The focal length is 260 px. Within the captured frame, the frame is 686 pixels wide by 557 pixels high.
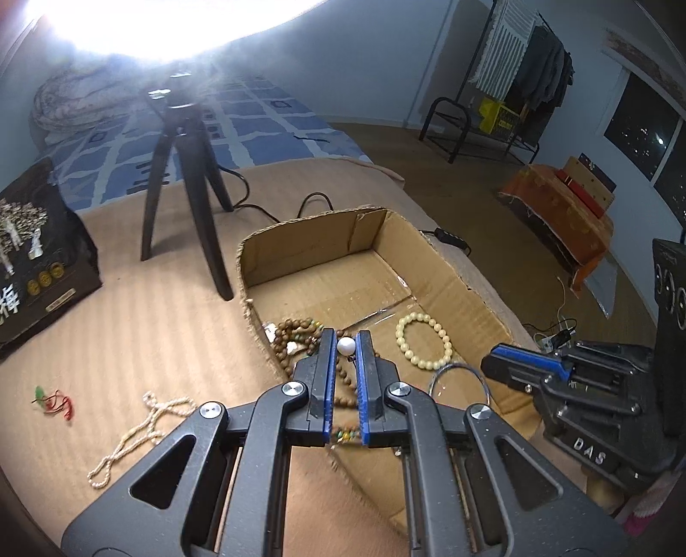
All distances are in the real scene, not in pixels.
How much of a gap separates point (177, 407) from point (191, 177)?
0.183 meters

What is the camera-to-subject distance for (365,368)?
0.090 meters

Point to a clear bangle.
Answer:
(459, 369)

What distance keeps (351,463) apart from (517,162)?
311.4 cm

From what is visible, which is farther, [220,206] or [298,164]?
[298,164]

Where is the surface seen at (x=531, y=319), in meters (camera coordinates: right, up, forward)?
(0.685, -0.179, 0.772)

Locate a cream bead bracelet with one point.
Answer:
(422,343)

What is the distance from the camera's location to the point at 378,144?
1.425 metres

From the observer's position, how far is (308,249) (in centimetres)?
25.6

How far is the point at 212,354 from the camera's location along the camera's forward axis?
195mm

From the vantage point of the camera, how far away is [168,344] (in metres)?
0.189

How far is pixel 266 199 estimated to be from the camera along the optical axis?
0.338 m

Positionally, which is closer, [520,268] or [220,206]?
[220,206]

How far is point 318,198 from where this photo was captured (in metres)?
0.359

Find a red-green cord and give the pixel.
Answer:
(56,401)

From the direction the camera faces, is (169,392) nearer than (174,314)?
Yes

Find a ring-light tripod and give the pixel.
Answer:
(193, 172)

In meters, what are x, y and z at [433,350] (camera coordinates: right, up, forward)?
(0.087, -0.078, 0.238)

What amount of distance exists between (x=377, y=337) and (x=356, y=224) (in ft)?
0.376

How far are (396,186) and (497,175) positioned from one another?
69.30 inches

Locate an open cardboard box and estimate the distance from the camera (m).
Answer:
(300, 227), 0.232 m

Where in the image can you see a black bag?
(34, 257)

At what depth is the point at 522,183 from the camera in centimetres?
118.3
